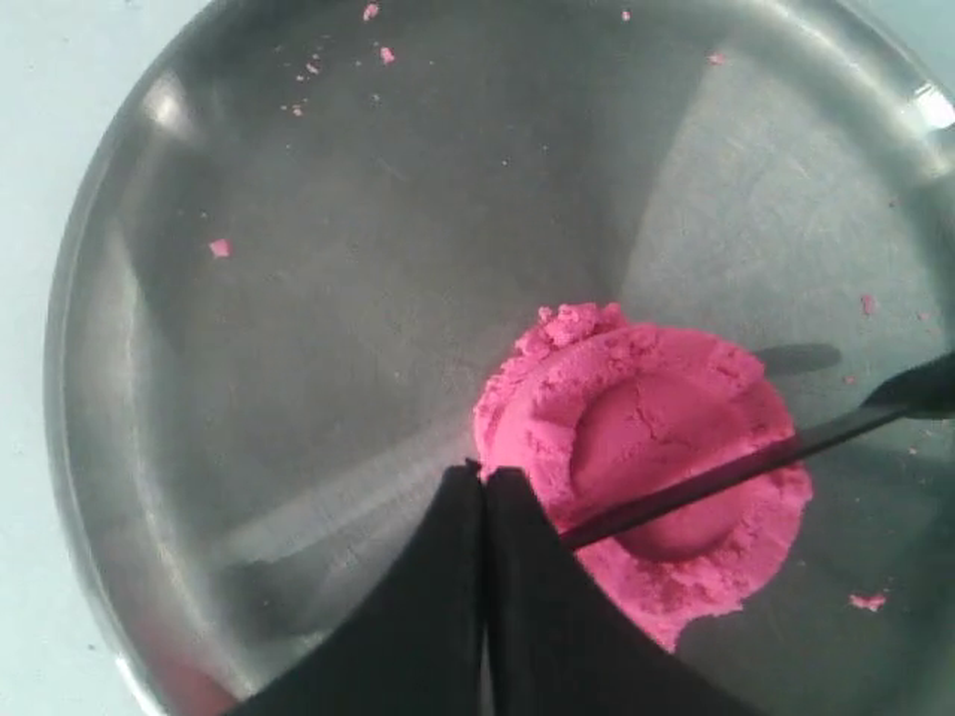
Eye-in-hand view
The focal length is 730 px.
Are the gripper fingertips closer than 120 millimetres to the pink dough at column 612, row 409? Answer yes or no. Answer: yes
